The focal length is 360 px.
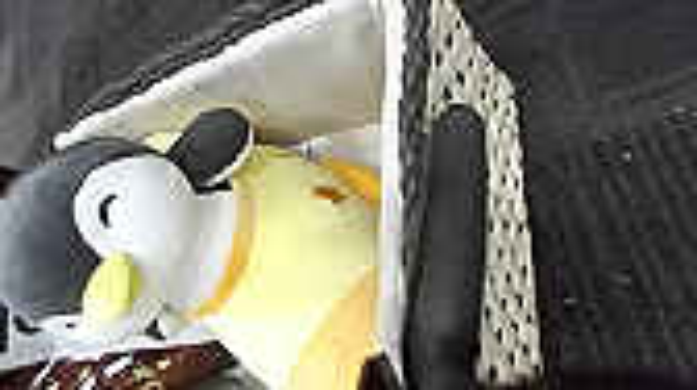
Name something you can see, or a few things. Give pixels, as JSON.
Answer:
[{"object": "penguin toy", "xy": [155, 230]}]

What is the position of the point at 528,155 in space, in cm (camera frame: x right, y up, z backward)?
(14.4, 3.3, -27.3)

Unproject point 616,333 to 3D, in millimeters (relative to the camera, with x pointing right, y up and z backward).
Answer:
(179, -87, -232)

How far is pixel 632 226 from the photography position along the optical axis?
0.764 feet

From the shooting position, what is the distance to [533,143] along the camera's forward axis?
0.892 feet

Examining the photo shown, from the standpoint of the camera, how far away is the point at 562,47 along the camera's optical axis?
0.266 meters

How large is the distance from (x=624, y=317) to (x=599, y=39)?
0.190 metres

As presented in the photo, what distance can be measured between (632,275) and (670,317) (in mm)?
29

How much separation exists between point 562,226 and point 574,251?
0.73 inches

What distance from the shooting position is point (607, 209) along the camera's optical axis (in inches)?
9.49

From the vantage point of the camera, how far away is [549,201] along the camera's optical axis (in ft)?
0.859

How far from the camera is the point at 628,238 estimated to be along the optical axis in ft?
0.765

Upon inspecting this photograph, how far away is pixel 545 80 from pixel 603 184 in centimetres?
8.7

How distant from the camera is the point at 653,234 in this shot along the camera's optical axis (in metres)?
0.226

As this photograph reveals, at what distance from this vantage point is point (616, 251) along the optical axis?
0.775 ft
